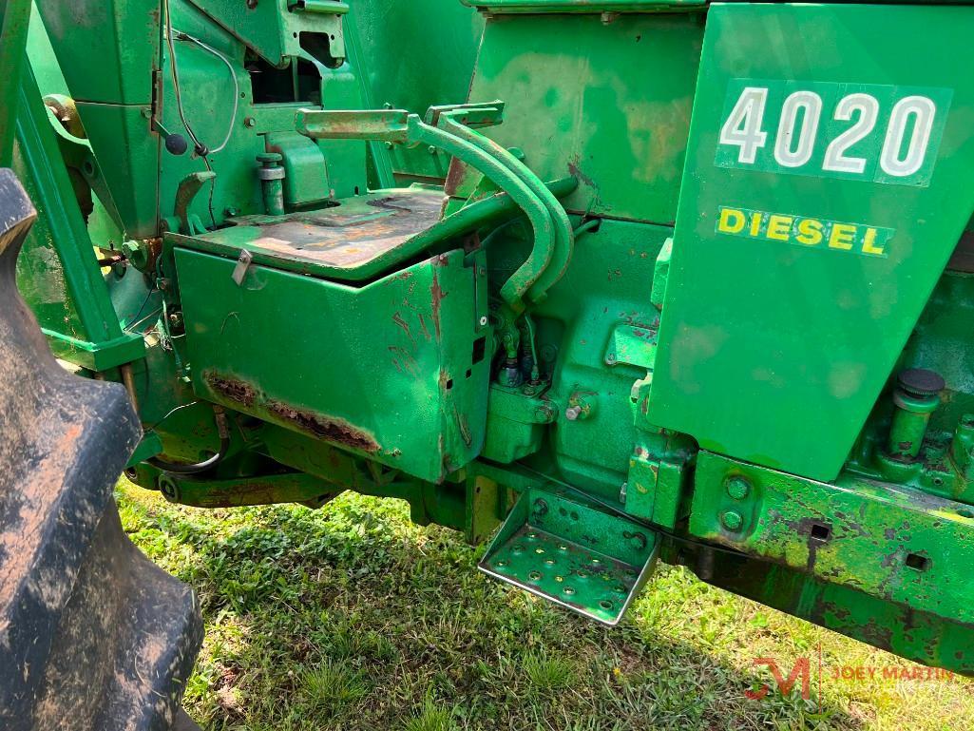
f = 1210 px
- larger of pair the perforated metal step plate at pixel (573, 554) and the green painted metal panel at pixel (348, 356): green painted metal panel
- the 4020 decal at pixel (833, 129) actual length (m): 0.24
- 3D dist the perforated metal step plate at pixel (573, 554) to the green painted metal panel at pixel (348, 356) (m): 0.42
